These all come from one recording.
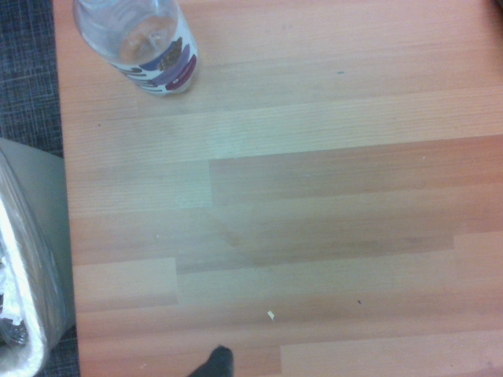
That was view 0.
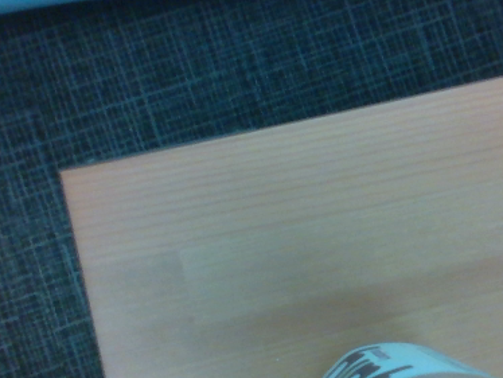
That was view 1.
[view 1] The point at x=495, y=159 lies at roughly 12.8 inches from the camera.
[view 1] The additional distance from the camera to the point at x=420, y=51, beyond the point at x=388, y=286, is 20.1 inches.
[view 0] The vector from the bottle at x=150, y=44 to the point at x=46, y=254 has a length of 14.0 inches.
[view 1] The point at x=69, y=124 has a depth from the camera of 32.5 inches.
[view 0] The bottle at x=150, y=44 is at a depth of 12.8 inches.
